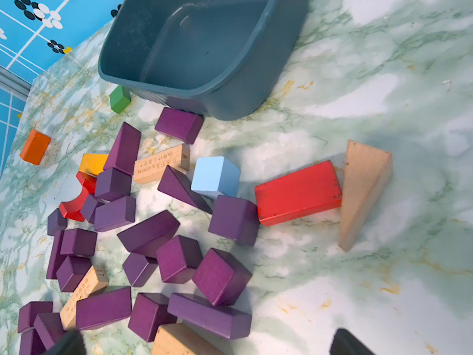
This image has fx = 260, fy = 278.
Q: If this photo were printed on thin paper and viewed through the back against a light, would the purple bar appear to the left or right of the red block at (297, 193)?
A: Right
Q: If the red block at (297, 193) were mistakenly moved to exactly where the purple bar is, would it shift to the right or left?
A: Left
